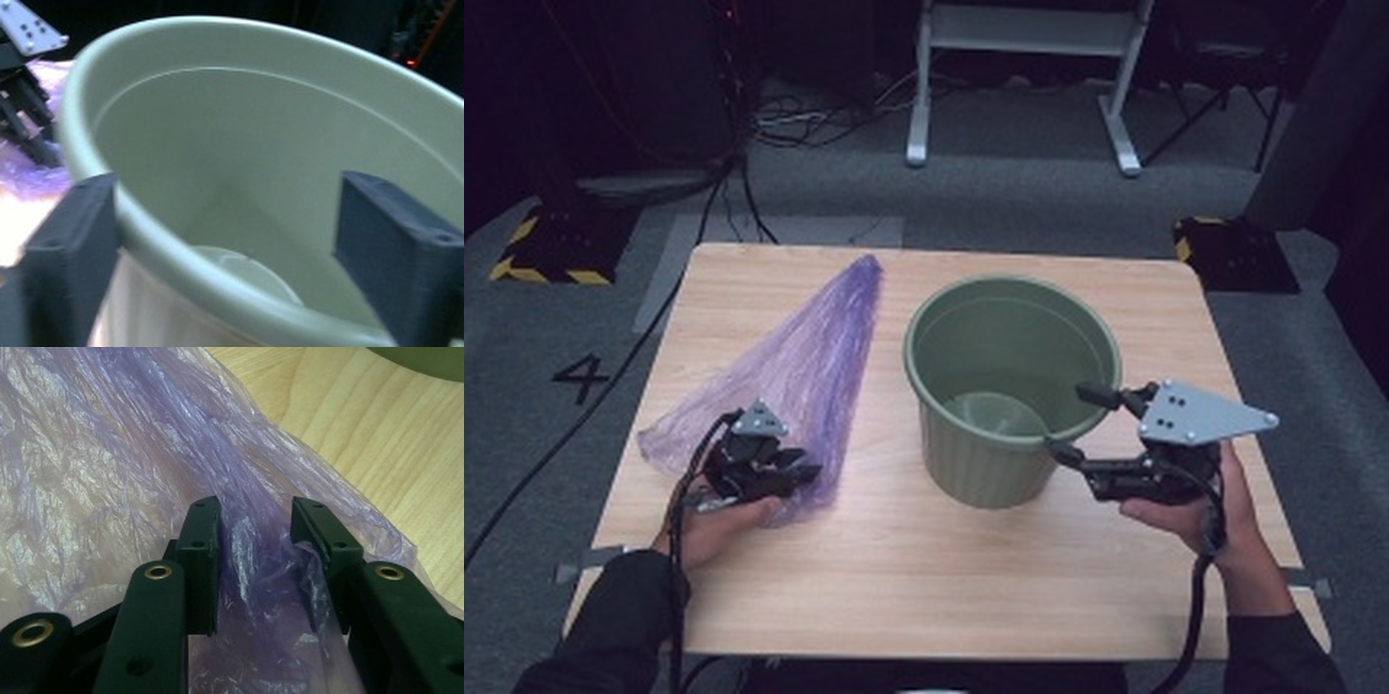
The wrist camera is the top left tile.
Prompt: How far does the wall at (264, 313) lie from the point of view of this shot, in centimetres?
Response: 8.8 cm from the camera.

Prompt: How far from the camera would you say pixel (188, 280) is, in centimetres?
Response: I'd estimate 9.1 cm.

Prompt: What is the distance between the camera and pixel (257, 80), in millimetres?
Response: Around 255 mm.

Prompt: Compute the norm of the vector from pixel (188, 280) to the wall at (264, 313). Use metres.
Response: 0.018 m

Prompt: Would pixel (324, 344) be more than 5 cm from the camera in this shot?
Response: Yes.

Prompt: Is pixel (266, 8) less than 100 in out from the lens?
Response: Yes.

